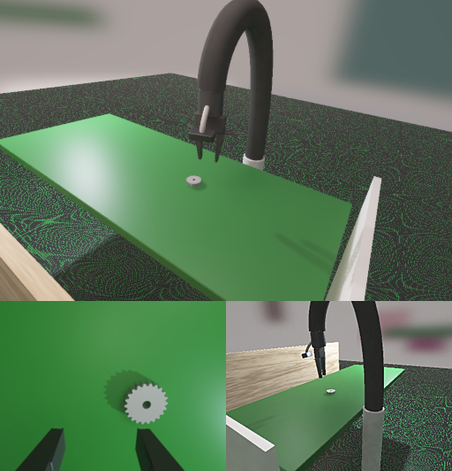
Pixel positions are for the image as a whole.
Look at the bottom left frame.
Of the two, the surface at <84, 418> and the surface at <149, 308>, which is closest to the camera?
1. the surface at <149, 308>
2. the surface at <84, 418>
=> 1. the surface at <149, 308>
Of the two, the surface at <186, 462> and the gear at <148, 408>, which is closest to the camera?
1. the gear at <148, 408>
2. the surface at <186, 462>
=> 1. the gear at <148, 408>
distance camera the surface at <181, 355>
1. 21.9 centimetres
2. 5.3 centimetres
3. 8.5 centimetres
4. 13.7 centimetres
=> 1. 21.9 centimetres
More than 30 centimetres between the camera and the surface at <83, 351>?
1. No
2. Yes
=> 1. No
